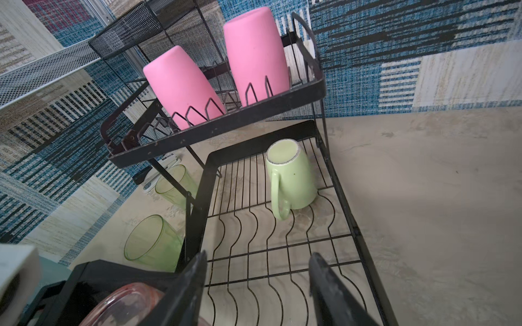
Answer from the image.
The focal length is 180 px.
In the photo, the green mug is found to the right of the gripper.
Measured sideways from the fingers, the position of the pink cup at <182, 87> is 4.0in to the left.
On the wrist cam picture, the pink cup at <182, 87> is away from where the fingers aim, vertically, by 2.4in up.
The green mug lies at roughly 12.3in from the camera.
Measured along the approach axis, the fingertips are short of the pink cup at <182, 87> by 7.6in.
